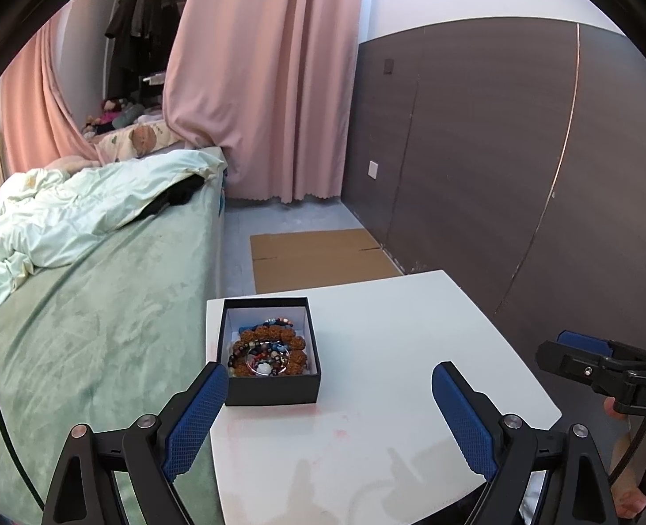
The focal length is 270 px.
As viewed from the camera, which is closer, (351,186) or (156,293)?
(156,293)

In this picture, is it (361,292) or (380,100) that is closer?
(361,292)

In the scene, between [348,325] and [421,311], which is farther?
[421,311]

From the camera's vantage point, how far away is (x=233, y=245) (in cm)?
133.5

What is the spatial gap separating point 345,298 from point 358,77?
61.87 inches

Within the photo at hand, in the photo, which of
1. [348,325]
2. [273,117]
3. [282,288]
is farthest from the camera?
[273,117]

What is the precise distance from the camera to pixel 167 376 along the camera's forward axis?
0.266 meters

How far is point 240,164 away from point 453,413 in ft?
5.396

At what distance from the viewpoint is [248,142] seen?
142.8 centimetres

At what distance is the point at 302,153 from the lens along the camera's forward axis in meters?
1.542

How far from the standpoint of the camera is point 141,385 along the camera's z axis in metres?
0.246

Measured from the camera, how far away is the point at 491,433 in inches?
2.24

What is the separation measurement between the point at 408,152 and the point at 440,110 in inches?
10.62

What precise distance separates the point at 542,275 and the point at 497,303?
195mm

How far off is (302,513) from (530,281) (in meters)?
0.747

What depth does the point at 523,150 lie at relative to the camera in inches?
21.83

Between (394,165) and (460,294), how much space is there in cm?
93.4

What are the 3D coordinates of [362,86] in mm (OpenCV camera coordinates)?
(225, -1063, 1381)

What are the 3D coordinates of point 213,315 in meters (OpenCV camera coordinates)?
(-0.154, 0.073, 0.357)

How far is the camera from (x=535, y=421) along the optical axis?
223 mm

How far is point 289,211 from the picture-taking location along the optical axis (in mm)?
1711

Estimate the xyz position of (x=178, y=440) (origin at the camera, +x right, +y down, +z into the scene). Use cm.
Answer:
(-4.4, 5.2, 6.0)

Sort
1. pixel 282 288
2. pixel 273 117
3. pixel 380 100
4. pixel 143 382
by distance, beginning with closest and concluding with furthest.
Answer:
pixel 143 382, pixel 282 288, pixel 380 100, pixel 273 117
